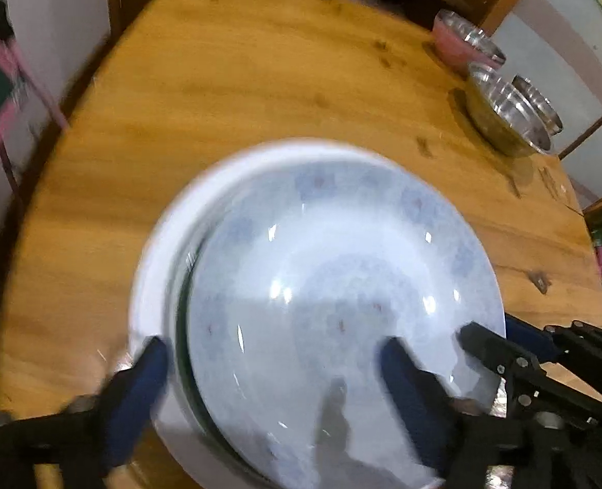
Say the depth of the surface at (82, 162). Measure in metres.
Its depth is about 0.167 m.

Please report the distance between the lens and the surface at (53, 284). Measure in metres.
0.134 m.

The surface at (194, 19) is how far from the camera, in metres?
About 0.266 m from the camera.

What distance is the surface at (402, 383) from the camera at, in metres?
Roughly 0.090 m from the viewpoint.

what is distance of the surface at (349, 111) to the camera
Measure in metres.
0.254 m or so.

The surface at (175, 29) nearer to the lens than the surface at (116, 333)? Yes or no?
no

